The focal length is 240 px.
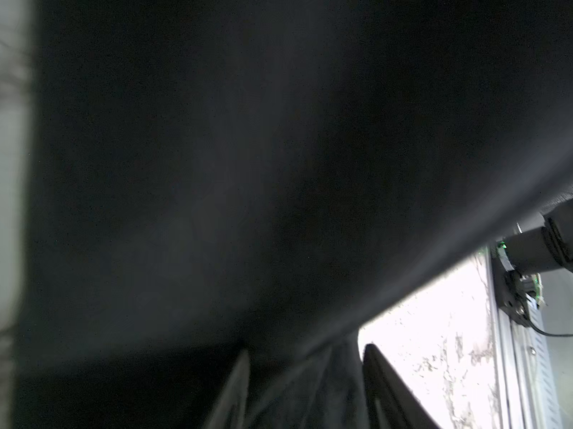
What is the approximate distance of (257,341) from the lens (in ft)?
0.32

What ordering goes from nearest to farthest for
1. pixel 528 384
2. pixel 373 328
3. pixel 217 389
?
1. pixel 217 389
2. pixel 373 328
3. pixel 528 384

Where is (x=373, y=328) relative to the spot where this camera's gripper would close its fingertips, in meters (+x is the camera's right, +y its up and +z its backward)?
(0.071, -0.043, -0.113)

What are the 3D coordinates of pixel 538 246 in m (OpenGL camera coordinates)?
(0.369, -0.043, -0.325)

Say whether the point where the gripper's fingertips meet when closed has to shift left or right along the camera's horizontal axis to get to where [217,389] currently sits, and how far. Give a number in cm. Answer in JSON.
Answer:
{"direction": "left", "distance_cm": 2.6}

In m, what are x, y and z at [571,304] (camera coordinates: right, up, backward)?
(0.569, -0.168, -0.437)

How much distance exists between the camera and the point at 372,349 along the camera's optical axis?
72mm

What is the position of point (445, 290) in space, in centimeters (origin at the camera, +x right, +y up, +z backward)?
(19.2, -8.6, -27.6)

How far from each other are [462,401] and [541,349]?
0.23 m

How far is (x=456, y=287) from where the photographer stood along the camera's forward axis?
288 millimetres

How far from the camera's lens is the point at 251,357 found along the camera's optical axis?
3.50 inches

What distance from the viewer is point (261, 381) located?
0.10m

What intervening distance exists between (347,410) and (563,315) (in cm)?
54.6

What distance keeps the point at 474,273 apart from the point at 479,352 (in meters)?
0.10

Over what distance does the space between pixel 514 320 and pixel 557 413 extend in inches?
4.47

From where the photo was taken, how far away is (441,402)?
210 mm

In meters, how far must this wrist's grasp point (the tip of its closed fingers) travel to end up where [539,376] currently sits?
0.43

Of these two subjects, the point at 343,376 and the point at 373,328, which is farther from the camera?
the point at 373,328

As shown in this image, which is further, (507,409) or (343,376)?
(507,409)

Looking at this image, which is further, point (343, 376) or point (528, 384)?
point (528, 384)

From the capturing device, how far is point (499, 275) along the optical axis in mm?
339

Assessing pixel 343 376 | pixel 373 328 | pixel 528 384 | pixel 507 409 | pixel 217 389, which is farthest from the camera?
pixel 528 384

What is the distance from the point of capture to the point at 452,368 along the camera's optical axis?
0.23 metres

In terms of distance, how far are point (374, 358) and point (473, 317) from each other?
305 millimetres

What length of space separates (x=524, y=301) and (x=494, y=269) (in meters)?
0.06

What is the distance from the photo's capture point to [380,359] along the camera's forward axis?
0.07 metres
